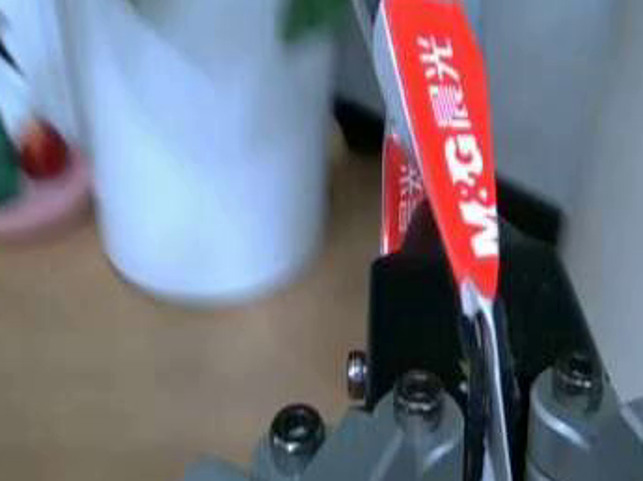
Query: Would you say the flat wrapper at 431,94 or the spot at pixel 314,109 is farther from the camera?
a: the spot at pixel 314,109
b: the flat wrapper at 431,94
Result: a
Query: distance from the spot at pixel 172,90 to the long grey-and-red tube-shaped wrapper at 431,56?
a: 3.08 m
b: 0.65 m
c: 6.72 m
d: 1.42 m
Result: b
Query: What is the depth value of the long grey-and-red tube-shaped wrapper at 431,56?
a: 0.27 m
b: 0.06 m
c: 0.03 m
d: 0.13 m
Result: d
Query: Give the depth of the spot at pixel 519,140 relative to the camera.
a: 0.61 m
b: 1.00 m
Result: b
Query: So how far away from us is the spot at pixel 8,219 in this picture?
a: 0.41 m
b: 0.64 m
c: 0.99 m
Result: c
